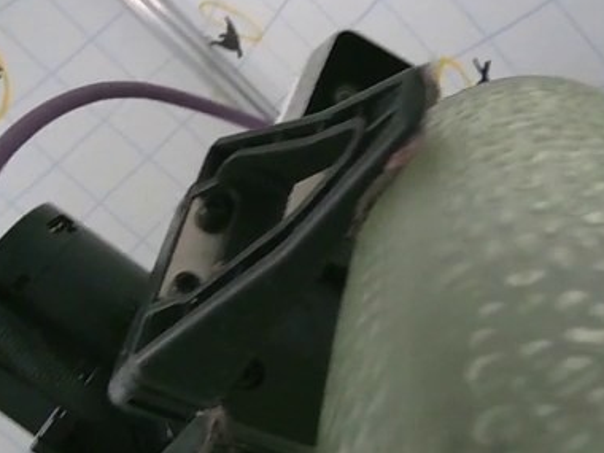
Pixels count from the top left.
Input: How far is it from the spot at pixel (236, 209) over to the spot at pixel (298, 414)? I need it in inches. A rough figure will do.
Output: 2 in
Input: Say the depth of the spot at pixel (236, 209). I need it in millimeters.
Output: 146 mm
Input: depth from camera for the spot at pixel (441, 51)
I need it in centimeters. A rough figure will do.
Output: 60 cm
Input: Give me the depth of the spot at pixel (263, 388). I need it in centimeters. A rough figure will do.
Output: 14 cm
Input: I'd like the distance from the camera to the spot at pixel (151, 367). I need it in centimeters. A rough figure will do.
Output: 12 cm
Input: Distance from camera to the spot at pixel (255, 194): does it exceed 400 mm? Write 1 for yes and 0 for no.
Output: 0
